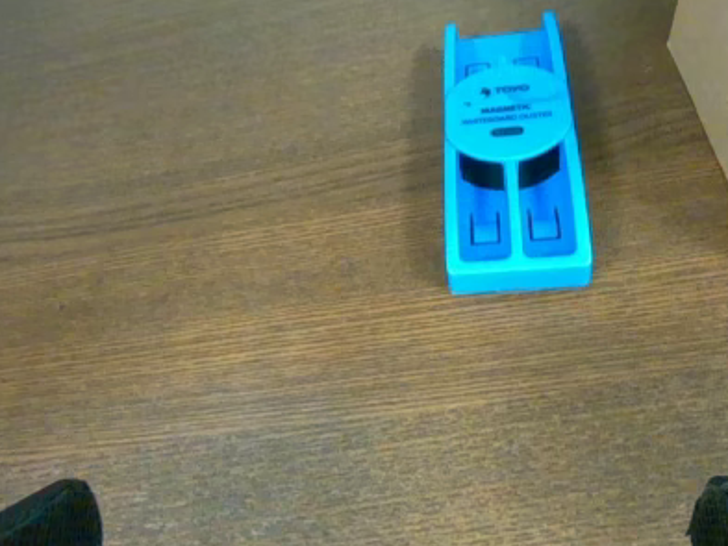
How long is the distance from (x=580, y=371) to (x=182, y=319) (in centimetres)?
16.0

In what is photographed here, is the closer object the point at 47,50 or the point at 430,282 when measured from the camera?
the point at 430,282

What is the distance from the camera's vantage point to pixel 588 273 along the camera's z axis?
21.0 centimetres

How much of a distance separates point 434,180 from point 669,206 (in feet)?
0.319

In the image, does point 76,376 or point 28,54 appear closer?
point 76,376

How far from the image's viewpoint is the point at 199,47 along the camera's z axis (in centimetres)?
35.7

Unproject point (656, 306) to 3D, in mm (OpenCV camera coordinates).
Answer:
(106, 12, 212)

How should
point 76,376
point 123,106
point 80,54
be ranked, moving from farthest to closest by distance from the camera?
point 80,54 > point 123,106 > point 76,376

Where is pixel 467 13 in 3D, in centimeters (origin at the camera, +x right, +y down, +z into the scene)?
(5.6, -13.8, 32.3)

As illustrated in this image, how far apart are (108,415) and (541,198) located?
0.618 ft

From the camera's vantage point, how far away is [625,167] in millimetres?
247

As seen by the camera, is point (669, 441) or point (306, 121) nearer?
point (669, 441)

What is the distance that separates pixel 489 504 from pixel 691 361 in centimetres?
8.5

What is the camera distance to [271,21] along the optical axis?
356mm

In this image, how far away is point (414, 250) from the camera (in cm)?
24.8

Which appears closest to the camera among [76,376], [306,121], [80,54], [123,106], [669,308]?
[669,308]

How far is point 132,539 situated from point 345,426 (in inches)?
3.25

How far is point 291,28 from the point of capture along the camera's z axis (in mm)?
348

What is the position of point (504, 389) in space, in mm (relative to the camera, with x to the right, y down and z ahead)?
(50, 41, 208)

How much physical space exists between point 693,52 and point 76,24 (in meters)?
0.360

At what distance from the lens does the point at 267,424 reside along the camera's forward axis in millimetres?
221

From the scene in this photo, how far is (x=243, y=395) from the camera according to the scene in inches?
9.02

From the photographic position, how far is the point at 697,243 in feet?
0.726
